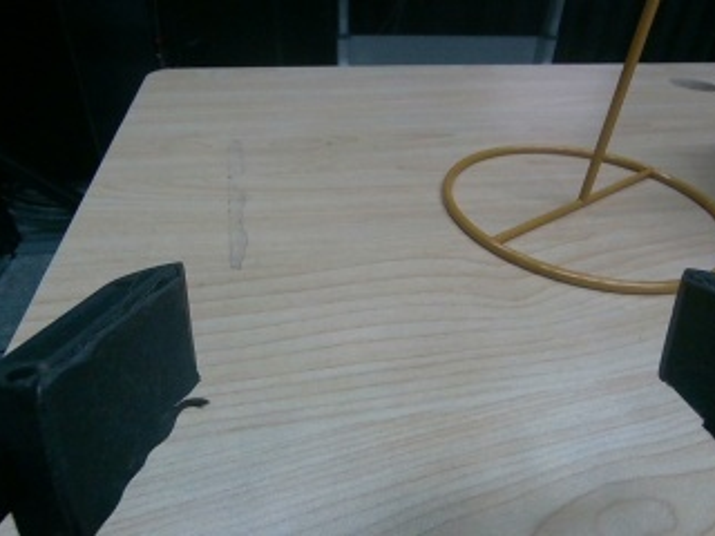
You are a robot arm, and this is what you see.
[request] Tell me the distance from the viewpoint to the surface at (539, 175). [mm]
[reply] 305mm
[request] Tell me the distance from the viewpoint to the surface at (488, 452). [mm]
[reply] 146mm
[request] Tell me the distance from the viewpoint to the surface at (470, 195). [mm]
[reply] 280mm
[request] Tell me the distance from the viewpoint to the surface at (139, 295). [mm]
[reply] 76mm
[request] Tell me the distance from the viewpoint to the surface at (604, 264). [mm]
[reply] 225mm
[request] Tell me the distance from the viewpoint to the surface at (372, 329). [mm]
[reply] 188mm
